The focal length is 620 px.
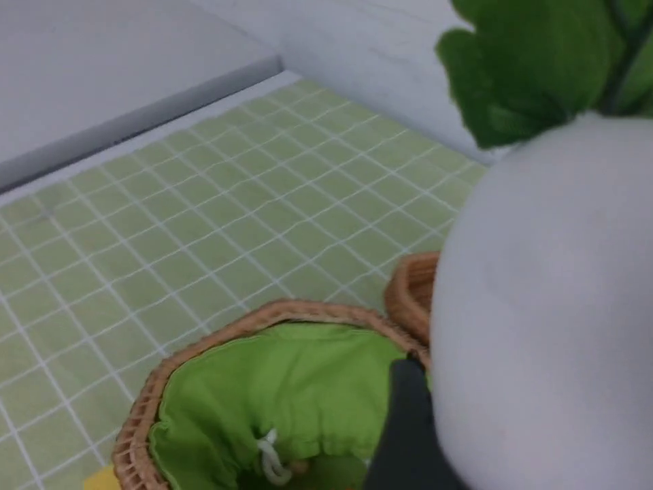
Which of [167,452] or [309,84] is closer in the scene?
[167,452]

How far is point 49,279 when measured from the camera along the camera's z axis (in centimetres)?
55.7

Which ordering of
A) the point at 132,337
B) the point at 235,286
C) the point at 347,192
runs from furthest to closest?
1. the point at 347,192
2. the point at 235,286
3. the point at 132,337

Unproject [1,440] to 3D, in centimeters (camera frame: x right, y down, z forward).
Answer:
(-22.8, 13.8, 43.0)

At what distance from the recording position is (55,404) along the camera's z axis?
452 mm

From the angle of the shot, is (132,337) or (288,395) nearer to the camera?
(288,395)

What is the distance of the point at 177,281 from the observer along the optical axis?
0.549 metres

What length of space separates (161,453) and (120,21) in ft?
2.743

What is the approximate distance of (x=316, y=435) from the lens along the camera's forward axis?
385mm

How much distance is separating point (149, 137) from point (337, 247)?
300 mm

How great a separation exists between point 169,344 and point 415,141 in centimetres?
36.5

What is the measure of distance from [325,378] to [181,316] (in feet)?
0.612

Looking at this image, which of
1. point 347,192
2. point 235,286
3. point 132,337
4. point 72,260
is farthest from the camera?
point 347,192

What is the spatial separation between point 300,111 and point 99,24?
41.3 cm

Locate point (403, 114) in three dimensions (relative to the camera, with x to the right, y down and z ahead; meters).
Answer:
(0.091, -0.155, 0.742)

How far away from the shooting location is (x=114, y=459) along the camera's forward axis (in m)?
0.298

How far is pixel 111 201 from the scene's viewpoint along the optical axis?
64.1cm

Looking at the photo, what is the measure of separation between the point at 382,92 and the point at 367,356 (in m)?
0.469

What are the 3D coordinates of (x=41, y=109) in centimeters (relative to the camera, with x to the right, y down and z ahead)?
(-35.3, -16.7, 76.5)

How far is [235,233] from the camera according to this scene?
1.955 ft

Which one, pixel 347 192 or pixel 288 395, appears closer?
pixel 288 395

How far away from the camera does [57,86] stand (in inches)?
31.97

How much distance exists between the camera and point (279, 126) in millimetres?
740
